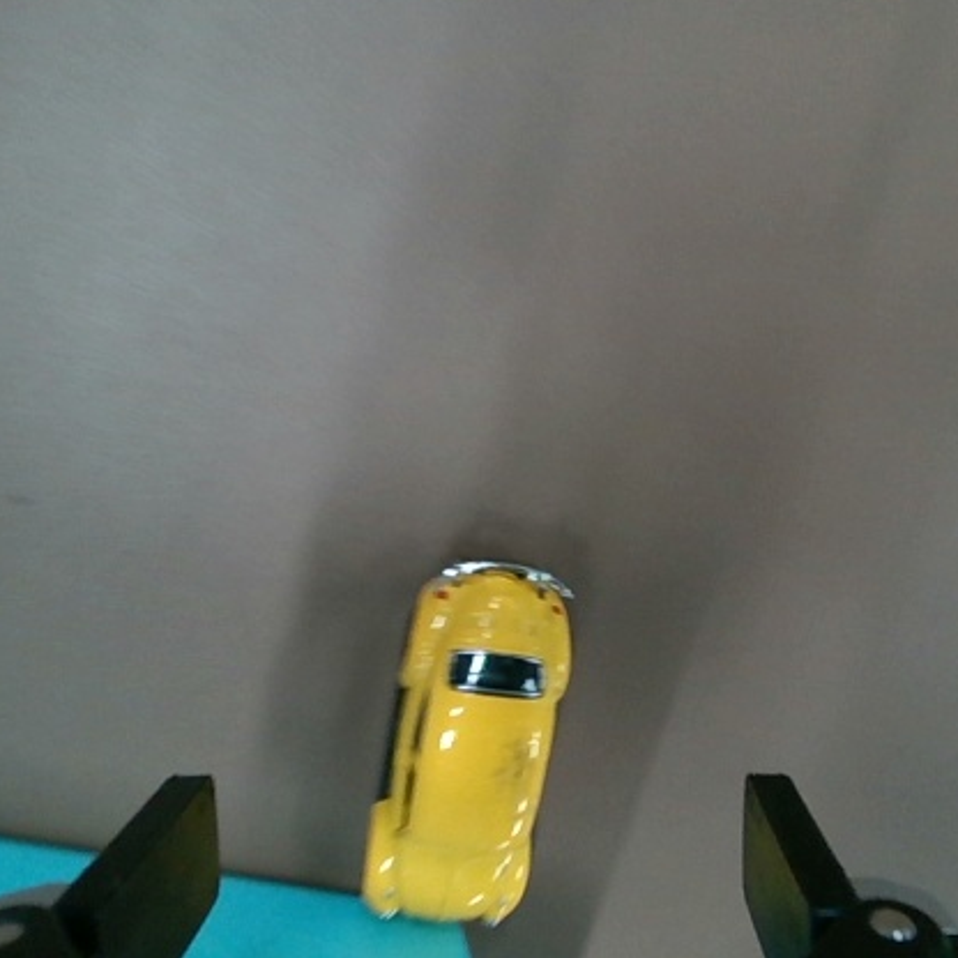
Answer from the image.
Question: Report the distance the car at pixel column 489, row 650 lies ahead of the fingertips along the gripper's heading. Measure in inches. Format: JSON
Answer: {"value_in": 2.4}

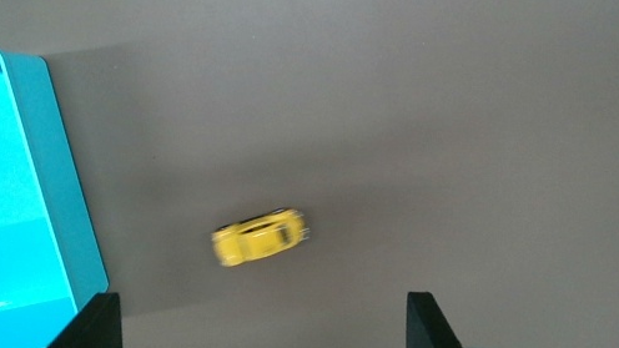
Question: Report the distance the car at pixel column 257, row 237 lies ahead of the fingertips along the gripper's heading. Measure in inches. Format: JSON
Answer: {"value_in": 15.4}

